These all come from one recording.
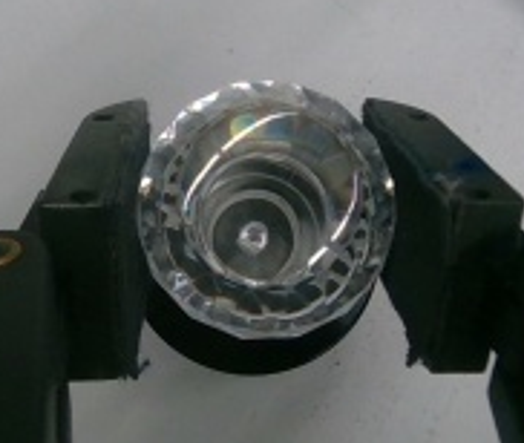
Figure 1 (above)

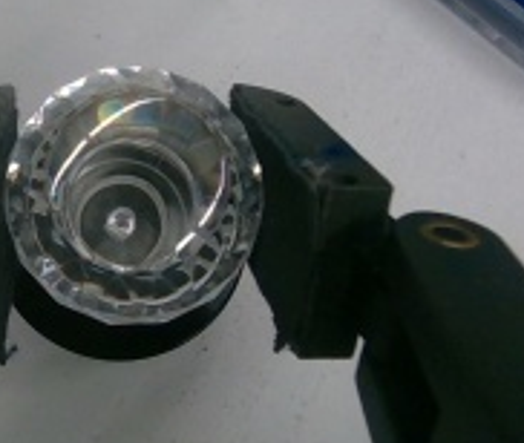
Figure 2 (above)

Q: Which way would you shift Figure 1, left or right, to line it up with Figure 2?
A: left
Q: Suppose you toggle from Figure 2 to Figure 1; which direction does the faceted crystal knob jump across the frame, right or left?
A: right
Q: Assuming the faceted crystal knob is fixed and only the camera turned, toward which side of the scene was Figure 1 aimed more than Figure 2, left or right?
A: left
